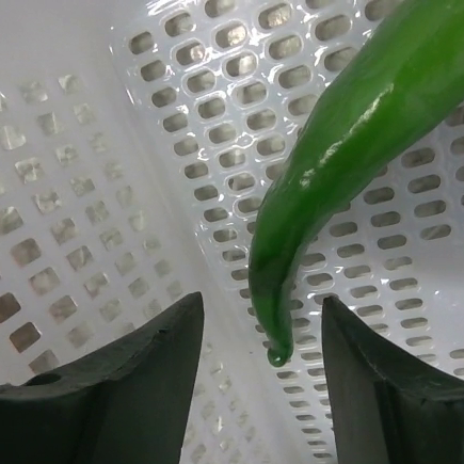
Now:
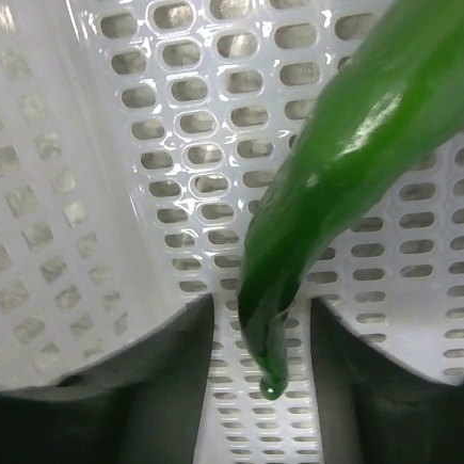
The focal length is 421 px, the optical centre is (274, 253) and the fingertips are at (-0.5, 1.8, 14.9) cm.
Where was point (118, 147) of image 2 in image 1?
[166, 165]
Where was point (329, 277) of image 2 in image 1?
[356, 249]
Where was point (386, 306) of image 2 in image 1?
[415, 270]
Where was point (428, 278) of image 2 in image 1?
[448, 238]
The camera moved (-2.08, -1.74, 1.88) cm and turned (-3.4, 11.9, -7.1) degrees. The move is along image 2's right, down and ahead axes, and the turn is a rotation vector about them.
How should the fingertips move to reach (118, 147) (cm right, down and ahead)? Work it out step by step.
Same point in image 1: (166, 165)
Lens distortion: small
With the camera's turn undone = (166, 165) rotated by (3.4, -11.9, 7.1) degrees = (79, 111)
Shift in x = 79 − 118 = -39 px
Pixels from centre = 79 − 274 = -195 px
Depth = (focal length × move right − pixels from centre × move ahead) ÷ shift = (421 × (-2.08) − (-195) × 1.88) ÷ (-39) = (-875.68 − (-366.6)) ÷ (-39) = -509.08 ÷ (-39) = 13.1 cm
Right of the camera = (x − centre x) × depth ÷ focal length = (118 − 274) × 13.1 ÷ 421 = -4.9 cm
Down from the camera = (y − centre y) × depth ÷ focal length = (147 − 253) × 13.1 ÷ 421 = -3.3 cm
From the fingertips = (right, down, depth) − fingertips = (-4.9, -3.3, 13.1) − (-0.5, 1.8, 14.9) = (-4.4, -5.1, -1.8) cm
Would closing now pinch that exact spot? no
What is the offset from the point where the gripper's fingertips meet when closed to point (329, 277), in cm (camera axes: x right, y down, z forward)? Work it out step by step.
Same point in image 1: (356, 249)
Lens distortion: small
With the camera's turn undone = (356, 249) rotated by (3.4, -11.9, 7.1) degrees = (269, 229)
Shift in x = 269 − 329 = -60 px
Pixels from centre = 269 − 274 = -5 px
Depth = (focal length × move right − pixels from centre × move ahead) ÷ shift = (421 × (-2.08) − (-5) × 1.88) ÷ (-60) = (-875.68 − (-9.4)) ÷ (-60) = -866.28 ÷ (-60) = 14.4 cm
Right of the camera = (x − centre x) × depth ÷ focal length = (329 − 274) × 14.4 ÷ 421 = 1.9 cm
Down from the camera = (y − centre y) × depth ÷ focal length = (277 − 253) × 14.4 ÷ 421 = 0.8 cm
From the fingertips = (right, down, depth) − fingertips = (1.9, 0.8, 14.4) − (-0.5, 1.8, 14.9) = (2.4, -1.0, -0.5) cm
Would closing now pinch that exact spot? maybe
